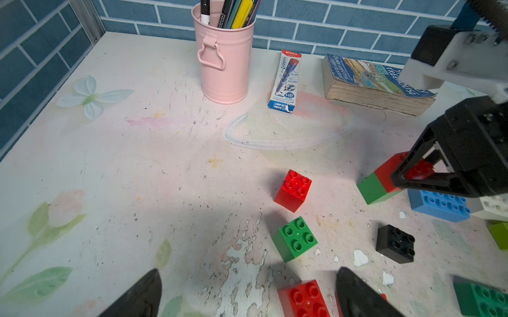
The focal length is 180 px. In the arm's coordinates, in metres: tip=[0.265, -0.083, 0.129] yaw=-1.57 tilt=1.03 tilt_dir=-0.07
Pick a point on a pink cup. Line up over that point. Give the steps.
Pink cup: pixel (225, 45)
Where the gripper would land: (234, 280)
Error right in the image ≈ -0.032 m
Error up in the image ≈ 0.277 m
Image right, in the arm's axes = (cos(yaw), sin(yaw)) = (cos(-1.57), sin(-1.57)) = (0.001, -1.000)
Image up, in the arm's axes = (-sin(yaw), cos(yaw)) = (1.000, 0.001)
Move = error right × image right + error up × image up = -0.032 × (0.001, -1.000) + 0.277 × (1.000, 0.001) = (0.277, 0.032) m
New position = tip + move = (0.265, -0.083) + (0.277, 0.032) = (0.542, -0.051) m
Distance to move = √(0.277² + 0.032²) = 0.279 m
Lined up to begin with (within 0.02 m)? 0.279 ≥ 0.02, so no
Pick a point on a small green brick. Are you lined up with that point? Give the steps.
Small green brick: pixel (293, 238)
Where the gripper would land: (234, 280)
Error right in the image ≈ 0.060 m
Error up in the image ≈ 0.036 m
Image right, in the arm's axes = (cos(yaw), sin(yaw)) = (cos(-1.57), sin(-1.57)) = (0.001, -1.000)
Image up, in the arm's axes = (-sin(yaw), cos(yaw)) = (1.000, 0.001)
Move = error right × image right + error up × image up = 0.060 × (0.001, -1.000) + 0.036 × (1.000, 0.001) = (0.036, -0.060) m
New position = tip + move = (0.265, -0.083) + (0.036, -0.060) = (0.301, -0.143) m
Distance to move = √(0.036² + (-0.060)²) = 0.070 m
Lined up (within 0.02 m)? 0.070 ≥ 0.02, so no
